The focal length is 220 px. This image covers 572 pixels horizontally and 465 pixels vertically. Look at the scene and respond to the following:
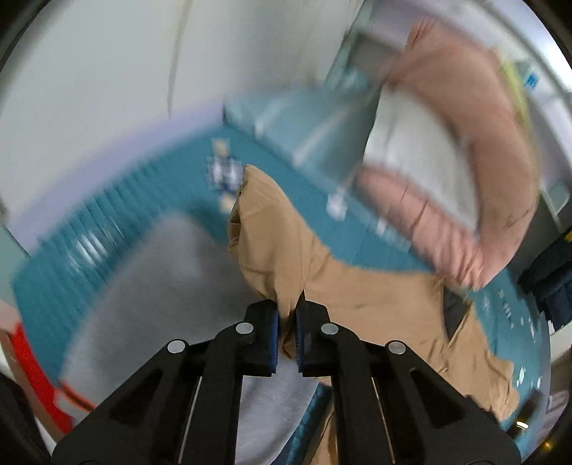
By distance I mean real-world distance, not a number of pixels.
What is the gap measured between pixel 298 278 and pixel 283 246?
0.057 feet

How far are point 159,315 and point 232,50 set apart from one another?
464 mm

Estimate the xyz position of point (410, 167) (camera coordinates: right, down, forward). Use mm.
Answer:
(239, -123, 361)

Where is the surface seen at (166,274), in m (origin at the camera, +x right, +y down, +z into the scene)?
(-0.112, 0.040, 0.183)

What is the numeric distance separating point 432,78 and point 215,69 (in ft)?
1.464

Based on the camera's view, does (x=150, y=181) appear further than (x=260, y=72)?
No

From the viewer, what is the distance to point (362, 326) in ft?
0.749

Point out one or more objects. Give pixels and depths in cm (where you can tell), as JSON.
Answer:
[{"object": "teal bedspread", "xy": [107, 236], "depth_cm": 21.6}, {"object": "grey garment", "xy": [160, 286], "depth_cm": 17.5}, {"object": "tan jacket", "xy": [358, 286]}, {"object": "sleeve", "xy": [264, 229]}, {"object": "pink quilt", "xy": [482, 143]}]

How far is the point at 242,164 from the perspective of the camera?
15.17 inches

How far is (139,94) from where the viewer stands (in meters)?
0.231

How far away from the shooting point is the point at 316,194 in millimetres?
426

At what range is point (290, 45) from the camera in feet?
1.440

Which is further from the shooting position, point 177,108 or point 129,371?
point 177,108

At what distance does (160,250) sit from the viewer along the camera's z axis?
0.192m

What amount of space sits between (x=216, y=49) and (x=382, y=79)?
403mm

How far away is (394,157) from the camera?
357mm

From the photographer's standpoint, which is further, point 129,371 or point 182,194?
point 182,194

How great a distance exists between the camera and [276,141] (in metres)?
0.448
